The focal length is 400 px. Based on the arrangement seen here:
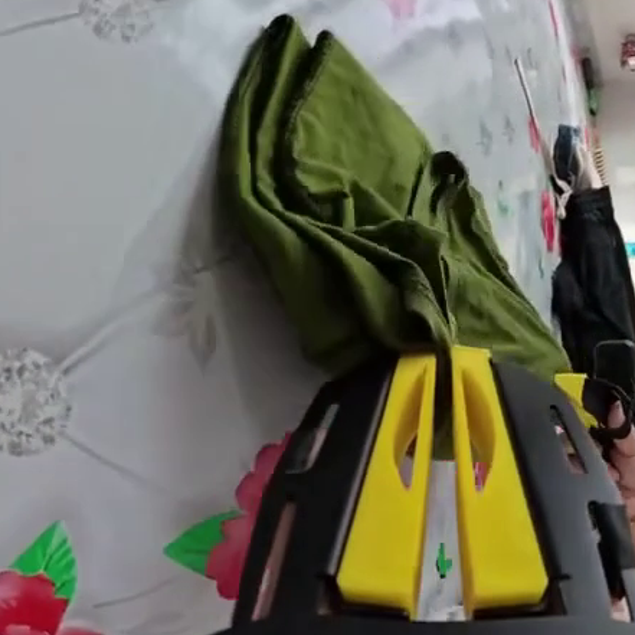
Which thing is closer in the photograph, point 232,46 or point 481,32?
point 232,46

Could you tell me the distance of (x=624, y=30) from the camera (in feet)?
4.307

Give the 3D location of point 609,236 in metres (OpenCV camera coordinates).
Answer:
(0.757, -0.235, 0.872)

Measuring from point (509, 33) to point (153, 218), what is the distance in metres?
0.671

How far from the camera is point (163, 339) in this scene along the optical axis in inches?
6.42

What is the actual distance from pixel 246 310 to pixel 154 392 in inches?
2.26

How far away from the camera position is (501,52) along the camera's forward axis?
494mm

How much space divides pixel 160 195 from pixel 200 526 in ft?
0.455

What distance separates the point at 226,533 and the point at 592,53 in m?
2.474

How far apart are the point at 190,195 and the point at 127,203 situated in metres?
0.029

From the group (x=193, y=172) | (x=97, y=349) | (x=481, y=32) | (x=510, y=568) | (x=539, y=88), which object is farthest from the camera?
(x=539, y=88)

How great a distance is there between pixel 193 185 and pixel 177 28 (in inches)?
2.88

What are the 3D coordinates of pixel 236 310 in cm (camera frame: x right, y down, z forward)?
(-3.7, -0.4, 19.0)

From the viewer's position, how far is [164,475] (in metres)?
0.159

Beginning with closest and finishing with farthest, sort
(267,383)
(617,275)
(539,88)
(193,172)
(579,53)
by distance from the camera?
(193,172)
(267,383)
(539,88)
(617,275)
(579,53)

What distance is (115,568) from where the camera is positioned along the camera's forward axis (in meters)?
0.137

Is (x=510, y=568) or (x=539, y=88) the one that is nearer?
(x=510, y=568)

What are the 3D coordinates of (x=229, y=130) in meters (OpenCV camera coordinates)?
(-0.044, -0.085, 0.181)

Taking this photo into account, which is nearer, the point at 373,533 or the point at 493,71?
the point at 373,533

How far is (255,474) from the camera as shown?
0.635ft

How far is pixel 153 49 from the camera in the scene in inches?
5.88

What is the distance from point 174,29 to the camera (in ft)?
0.508

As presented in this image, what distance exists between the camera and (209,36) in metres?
0.168
